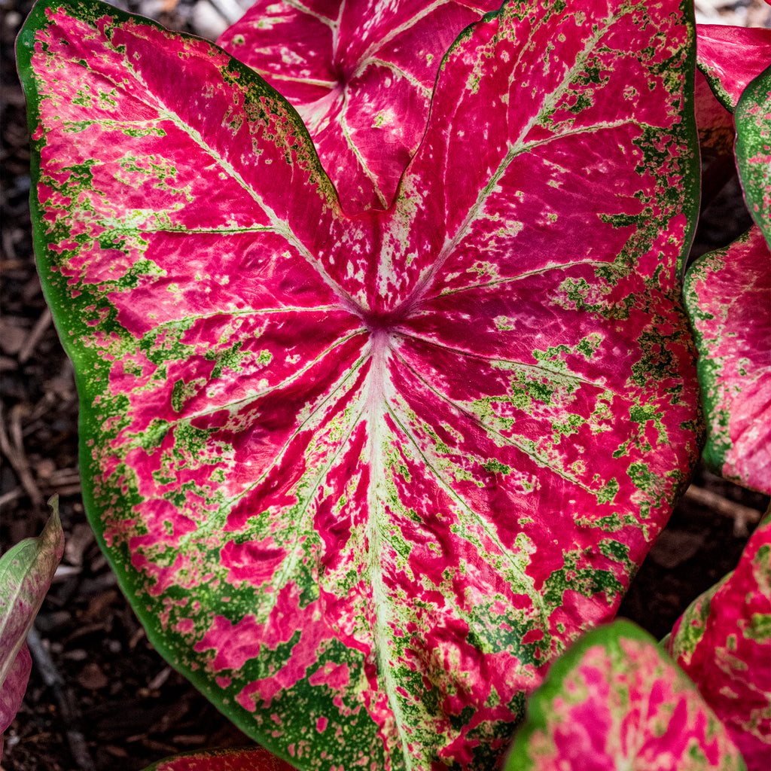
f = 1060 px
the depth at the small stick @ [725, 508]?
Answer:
40cm.
